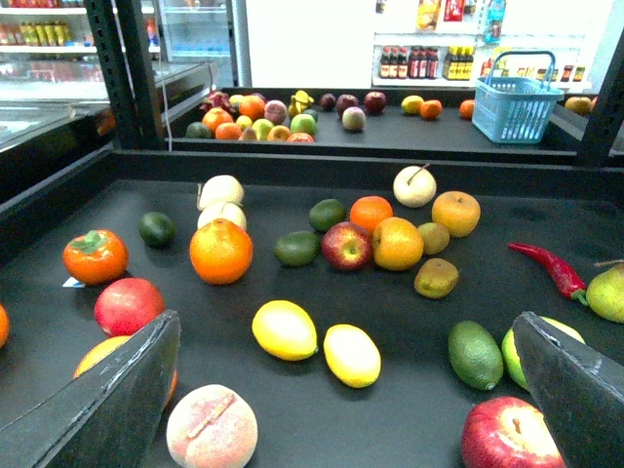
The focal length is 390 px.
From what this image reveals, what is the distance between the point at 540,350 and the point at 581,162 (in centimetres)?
103.1

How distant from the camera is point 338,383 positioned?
0.464 m

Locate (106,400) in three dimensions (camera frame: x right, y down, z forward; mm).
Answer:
(-37, 29, 70)

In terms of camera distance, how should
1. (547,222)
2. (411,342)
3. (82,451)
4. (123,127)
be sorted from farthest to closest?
1. (123,127)
2. (547,222)
3. (411,342)
4. (82,451)

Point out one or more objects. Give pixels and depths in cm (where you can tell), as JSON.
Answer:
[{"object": "black shelf tray", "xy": [128, 209]}, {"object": "red chilli", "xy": [551, 268], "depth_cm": 64.8}]

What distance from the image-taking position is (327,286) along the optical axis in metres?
0.625

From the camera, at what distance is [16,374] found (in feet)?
1.560

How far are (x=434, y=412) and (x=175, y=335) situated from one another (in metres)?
0.407

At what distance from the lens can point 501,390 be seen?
44.7cm

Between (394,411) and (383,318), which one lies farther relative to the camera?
(383,318)

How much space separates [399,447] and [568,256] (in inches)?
20.38

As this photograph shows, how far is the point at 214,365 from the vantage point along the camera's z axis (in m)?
0.489

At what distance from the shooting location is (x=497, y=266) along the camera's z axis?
0.671 meters

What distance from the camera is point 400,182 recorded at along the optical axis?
86.1 centimetres

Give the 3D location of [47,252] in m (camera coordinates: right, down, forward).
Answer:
(-0.489, 0.025, 0.709)

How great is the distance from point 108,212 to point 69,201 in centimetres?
8.1

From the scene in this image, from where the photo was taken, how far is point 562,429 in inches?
3.28

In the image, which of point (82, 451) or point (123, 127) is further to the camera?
point (123, 127)
